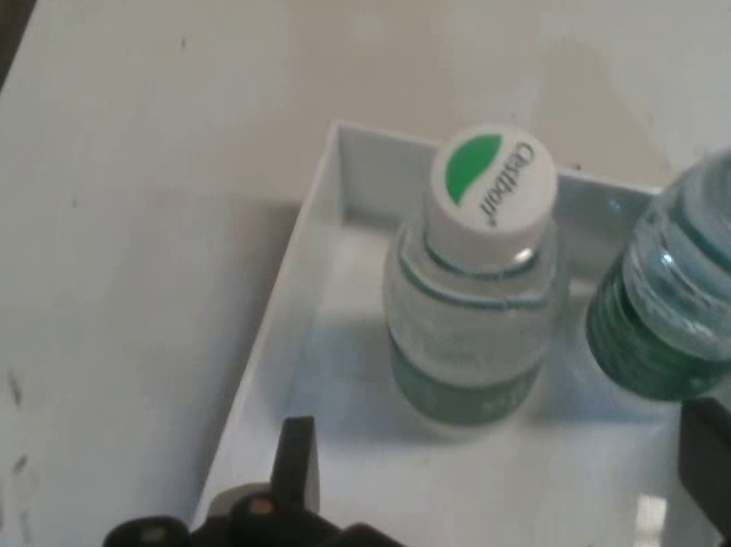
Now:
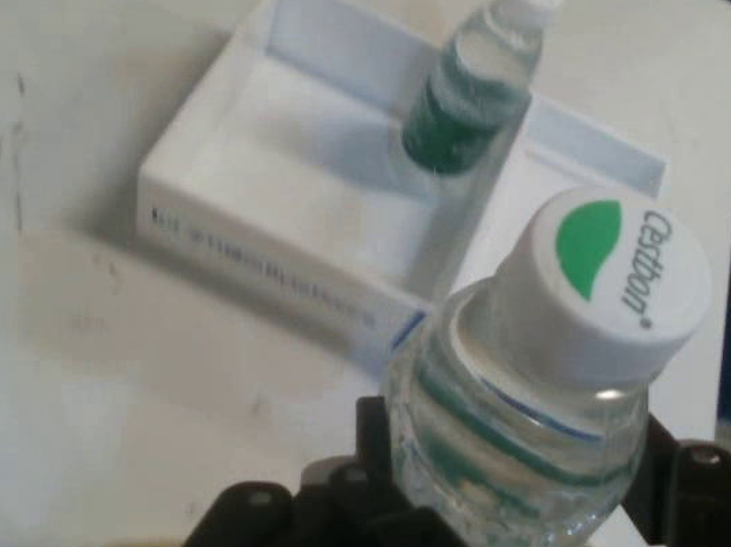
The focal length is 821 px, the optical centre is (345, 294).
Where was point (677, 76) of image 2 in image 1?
out of view
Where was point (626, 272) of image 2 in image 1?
moved
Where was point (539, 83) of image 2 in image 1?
out of view
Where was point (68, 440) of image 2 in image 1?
out of view
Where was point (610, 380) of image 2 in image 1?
moved
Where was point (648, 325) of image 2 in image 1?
moved
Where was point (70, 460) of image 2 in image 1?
out of view
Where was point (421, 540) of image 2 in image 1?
on the gripper
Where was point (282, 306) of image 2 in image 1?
out of view
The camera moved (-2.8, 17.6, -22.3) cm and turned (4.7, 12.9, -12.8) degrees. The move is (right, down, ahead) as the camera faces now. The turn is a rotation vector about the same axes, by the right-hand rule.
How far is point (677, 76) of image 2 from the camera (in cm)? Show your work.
In image 1: out of view, so can't triangulate
Depth by eye ≈ 72.9 cm
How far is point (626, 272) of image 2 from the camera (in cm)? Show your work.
In image 1: it moved, so can't triangulate
Depth by eye ≈ 13.8 cm
